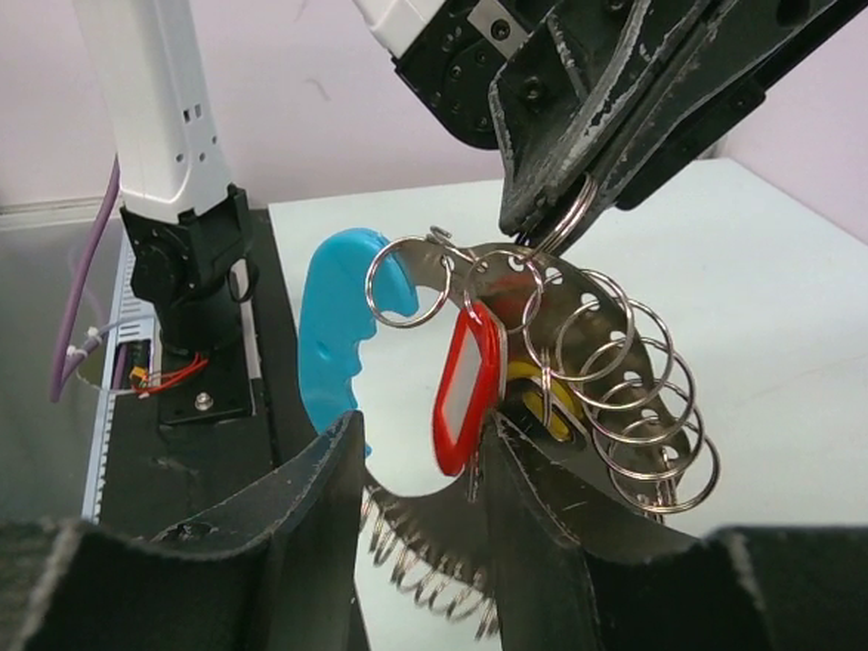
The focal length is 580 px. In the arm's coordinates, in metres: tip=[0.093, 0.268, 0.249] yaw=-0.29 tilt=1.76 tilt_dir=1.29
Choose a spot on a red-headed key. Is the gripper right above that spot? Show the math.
Red-headed key: pixel (473, 373)
Where the gripper would land: below the picture
Gap right in the picture ≈ 0.011 m
Gap up in the picture ≈ -0.003 m
Picture right, in the arm's axes = (cos(yaw), sin(yaw)) = (cos(-0.29), sin(-0.29)) = (0.958, -0.286)
Picture up, in the arm's axes = (-sin(yaw), cos(yaw)) = (0.286, 0.958)
Move = gap right · picture right + gap up · picture up = 0.011 · (0.958, -0.286) + (-0.003) · (0.286, 0.958) = (0.010, -0.006) m
New position = tip + move = (0.093, 0.268) + (0.010, -0.006) = (0.103, 0.262) m
Length of the move = √(0.010² + (-0.006)²) = 0.012 m
Lined up (within 0.02 m)? 0.012 < 0.02, so yes
